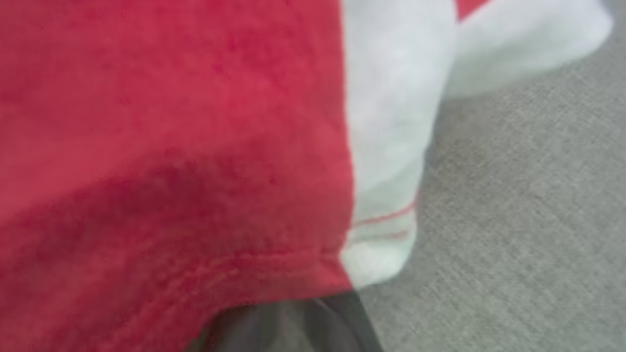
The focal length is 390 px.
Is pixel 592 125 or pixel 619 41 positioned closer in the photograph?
pixel 592 125

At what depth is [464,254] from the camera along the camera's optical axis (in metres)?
0.095

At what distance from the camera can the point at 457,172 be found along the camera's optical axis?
0.108m

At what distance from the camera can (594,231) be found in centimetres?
10.5

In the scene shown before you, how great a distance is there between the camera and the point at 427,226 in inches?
3.83

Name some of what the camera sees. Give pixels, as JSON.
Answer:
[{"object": "hem", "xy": [253, 263]}]

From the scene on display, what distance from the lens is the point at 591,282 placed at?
0.097 m

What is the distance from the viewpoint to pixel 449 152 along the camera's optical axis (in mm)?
111

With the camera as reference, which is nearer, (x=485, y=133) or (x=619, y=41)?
(x=485, y=133)

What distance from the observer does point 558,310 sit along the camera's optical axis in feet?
0.302

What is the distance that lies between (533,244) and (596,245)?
0.059 ft

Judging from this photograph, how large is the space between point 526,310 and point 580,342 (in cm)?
1.3

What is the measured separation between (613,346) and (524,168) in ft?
0.157

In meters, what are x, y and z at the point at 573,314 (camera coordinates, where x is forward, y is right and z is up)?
(0.092, 0.061, -0.032)

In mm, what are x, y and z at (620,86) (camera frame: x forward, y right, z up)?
(139, 104, 30)

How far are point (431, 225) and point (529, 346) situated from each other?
3.4cm

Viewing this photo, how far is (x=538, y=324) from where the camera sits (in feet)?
0.293
